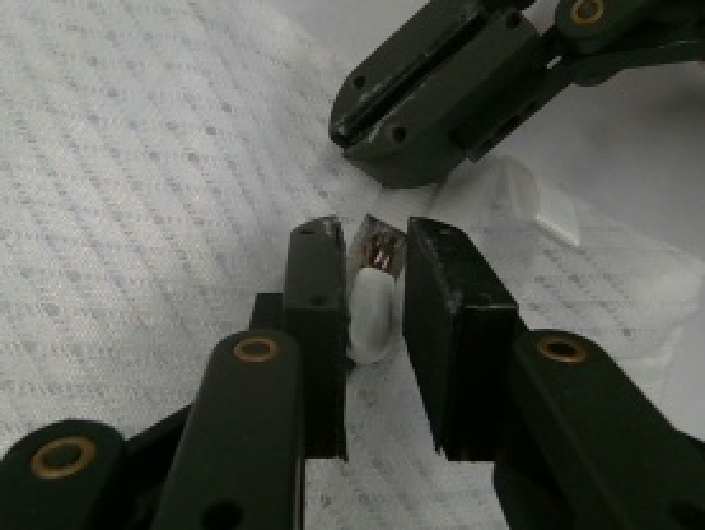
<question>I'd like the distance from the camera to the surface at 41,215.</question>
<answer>9.6 centimeters.</answer>
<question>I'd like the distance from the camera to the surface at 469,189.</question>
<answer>13.2 centimeters.</answer>
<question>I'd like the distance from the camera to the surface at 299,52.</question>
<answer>12.9 centimeters.</answer>
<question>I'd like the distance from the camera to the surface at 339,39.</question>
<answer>13.6 centimeters.</answer>
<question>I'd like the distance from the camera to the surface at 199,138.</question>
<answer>11.2 centimeters.</answer>
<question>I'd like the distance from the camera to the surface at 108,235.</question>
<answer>10.0 centimeters.</answer>
